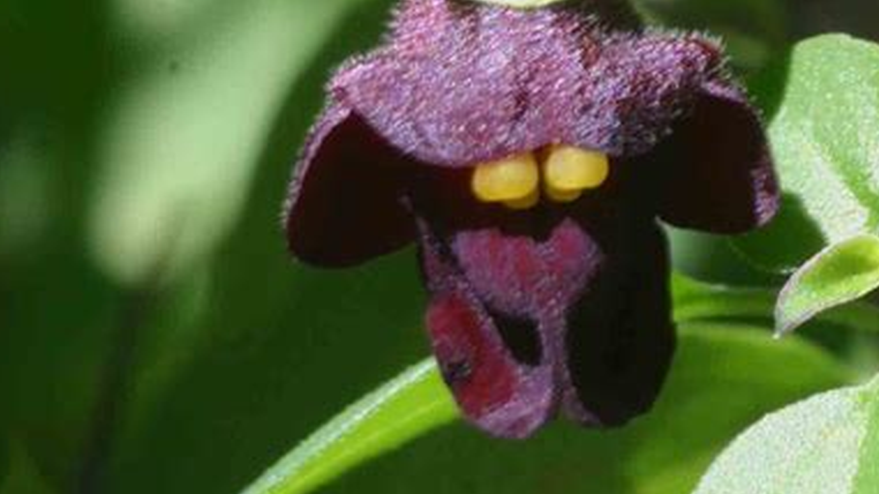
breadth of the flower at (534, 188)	1 cm.
